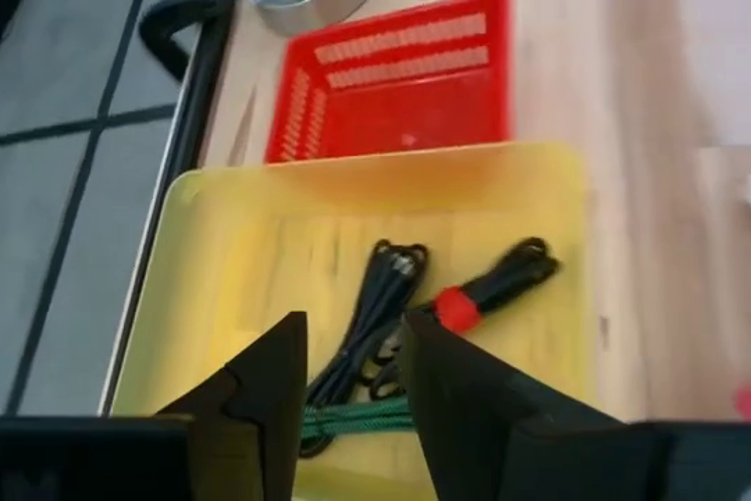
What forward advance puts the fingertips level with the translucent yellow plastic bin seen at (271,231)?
23.5 centimetres
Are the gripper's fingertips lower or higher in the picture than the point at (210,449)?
higher
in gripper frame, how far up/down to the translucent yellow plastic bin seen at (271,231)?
4.6 centimetres down
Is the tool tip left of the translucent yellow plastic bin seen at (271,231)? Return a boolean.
false
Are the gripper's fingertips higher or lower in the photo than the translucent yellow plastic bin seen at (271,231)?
lower
